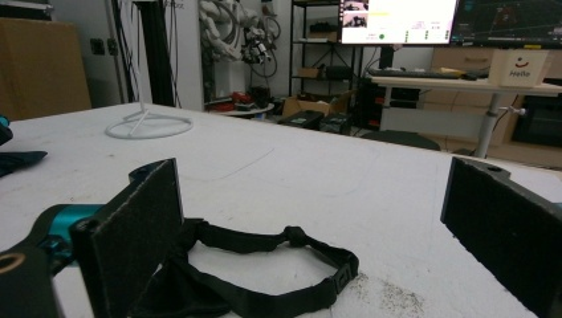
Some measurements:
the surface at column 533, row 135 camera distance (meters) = 2.042
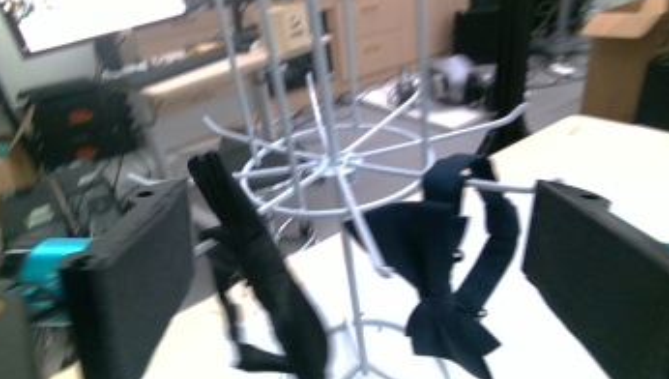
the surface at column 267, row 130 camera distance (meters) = 2.079
